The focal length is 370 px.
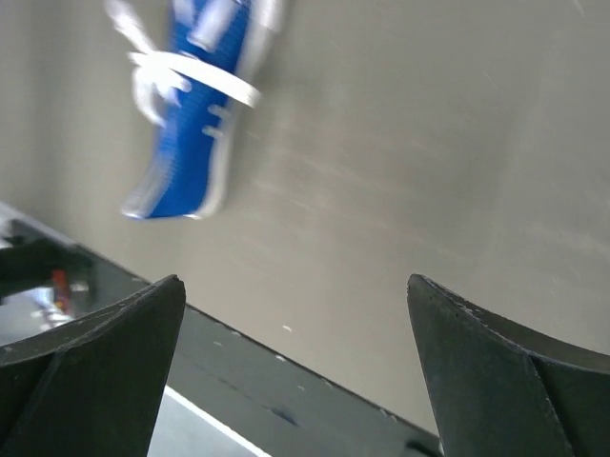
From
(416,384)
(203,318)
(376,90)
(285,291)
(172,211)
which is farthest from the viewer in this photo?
(203,318)

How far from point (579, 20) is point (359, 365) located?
27.2 centimetres

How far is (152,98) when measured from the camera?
0.983 feet

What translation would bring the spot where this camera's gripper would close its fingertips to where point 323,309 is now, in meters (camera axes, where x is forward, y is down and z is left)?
(0.170, 0.047, -0.020)

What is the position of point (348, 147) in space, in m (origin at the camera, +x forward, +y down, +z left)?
(0.278, -0.063, -0.032)

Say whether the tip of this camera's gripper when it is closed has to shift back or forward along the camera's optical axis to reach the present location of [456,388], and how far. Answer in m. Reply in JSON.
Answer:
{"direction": "back", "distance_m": 0.046}

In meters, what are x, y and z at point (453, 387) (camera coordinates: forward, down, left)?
(0.106, 0.044, -0.042)

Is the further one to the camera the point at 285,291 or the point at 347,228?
the point at 285,291

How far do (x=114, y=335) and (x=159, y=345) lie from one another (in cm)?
3.2

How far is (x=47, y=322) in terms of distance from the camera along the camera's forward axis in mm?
558

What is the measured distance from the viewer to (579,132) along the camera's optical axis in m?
0.210

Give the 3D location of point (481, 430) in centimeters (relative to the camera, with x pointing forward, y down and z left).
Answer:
(8.9, 4.8, -4.3)

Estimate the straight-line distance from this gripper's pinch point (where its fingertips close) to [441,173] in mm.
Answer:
151

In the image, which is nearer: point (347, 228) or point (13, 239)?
point (347, 228)

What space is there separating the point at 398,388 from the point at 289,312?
11.1cm

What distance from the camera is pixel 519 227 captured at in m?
0.234

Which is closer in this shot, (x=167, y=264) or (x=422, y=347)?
(x=422, y=347)

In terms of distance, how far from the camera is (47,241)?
1.664ft

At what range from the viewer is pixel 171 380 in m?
0.433

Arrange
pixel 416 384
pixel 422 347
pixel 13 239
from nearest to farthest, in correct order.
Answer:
pixel 422 347, pixel 416 384, pixel 13 239

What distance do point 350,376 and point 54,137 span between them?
445 mm

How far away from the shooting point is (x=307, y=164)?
297 mm

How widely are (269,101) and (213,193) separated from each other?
9.1cm

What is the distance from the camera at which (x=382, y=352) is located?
0.299 m

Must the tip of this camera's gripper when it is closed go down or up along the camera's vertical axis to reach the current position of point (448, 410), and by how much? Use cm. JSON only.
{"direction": "down", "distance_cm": 3.3}

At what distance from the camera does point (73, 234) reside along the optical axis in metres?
0.480

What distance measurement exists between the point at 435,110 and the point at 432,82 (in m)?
0.018
